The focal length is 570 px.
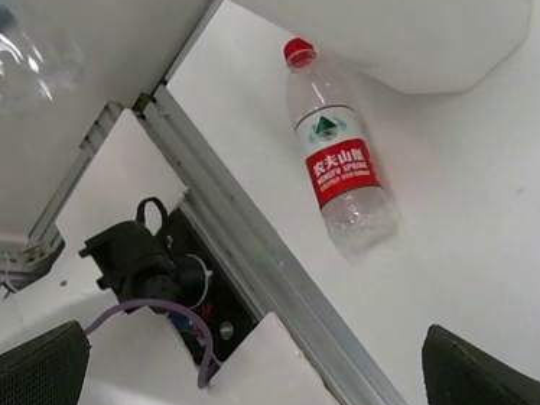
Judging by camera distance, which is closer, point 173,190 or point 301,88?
point 301,88

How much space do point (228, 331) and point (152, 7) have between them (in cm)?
44.8

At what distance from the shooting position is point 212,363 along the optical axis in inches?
25.15

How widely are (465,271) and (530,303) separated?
0.200 ft

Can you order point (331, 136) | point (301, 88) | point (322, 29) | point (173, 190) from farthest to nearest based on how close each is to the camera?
point (173, 190)
point (301, 88)
point (331, 136)
point (322, 29)

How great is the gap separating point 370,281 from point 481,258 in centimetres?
10.9

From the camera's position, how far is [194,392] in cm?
65.3

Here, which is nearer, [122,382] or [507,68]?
[507,68]

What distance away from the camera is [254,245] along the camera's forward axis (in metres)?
0.645

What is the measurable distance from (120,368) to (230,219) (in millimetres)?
260

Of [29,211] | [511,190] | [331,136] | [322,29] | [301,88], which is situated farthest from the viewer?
[29,211]

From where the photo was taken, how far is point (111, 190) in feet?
2.655

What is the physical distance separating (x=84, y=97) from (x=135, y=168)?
0.432 ft

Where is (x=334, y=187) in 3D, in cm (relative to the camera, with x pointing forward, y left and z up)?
(52.4, -5.9, 1.3)

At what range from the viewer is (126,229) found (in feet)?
1.942

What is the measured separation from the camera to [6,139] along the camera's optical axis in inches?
31.16

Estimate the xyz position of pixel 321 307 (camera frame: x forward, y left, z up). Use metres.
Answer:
(0.577, -0.053, -0.108)

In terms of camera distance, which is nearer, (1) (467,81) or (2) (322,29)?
(2) (322,29)

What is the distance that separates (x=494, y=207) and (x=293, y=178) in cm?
22.0

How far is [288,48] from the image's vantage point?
0.614m

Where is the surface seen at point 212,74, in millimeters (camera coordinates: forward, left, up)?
(736, 72, 159)

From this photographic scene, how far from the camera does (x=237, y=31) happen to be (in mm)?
725

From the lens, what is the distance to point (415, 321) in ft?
1.677
